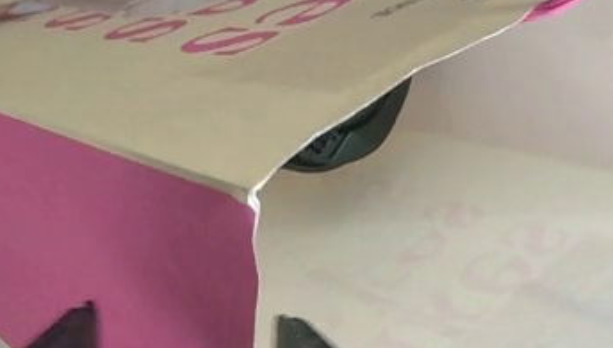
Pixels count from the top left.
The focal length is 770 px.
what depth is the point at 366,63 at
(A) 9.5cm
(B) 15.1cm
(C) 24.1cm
(B) 15.1cm
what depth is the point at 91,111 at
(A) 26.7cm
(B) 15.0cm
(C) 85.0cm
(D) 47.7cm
(B) 15.0cm
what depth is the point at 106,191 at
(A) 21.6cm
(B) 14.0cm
(B) 14.0cm
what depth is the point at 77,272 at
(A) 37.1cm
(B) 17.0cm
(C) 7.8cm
(B) 17.0cm
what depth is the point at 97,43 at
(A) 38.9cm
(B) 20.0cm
(B) 20.0cm
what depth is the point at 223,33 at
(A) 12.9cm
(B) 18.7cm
(B) 18.7cm
